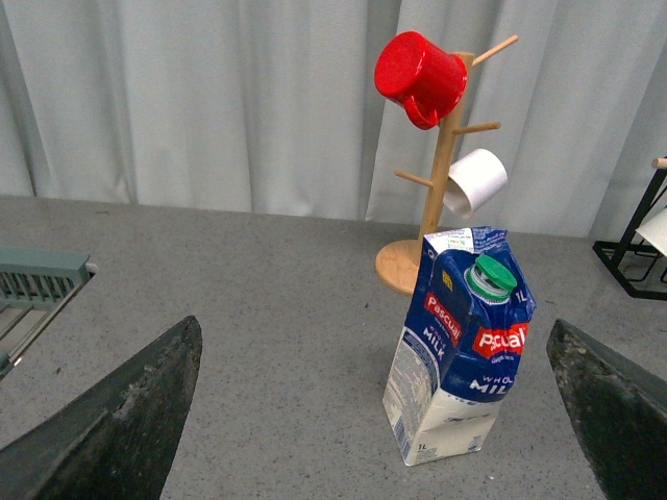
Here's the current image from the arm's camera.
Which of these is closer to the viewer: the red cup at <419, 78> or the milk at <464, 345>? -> It's the milk.
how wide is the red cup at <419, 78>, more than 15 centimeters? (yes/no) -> No
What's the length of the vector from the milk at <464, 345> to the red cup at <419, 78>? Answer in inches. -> roughly 10.2 inches
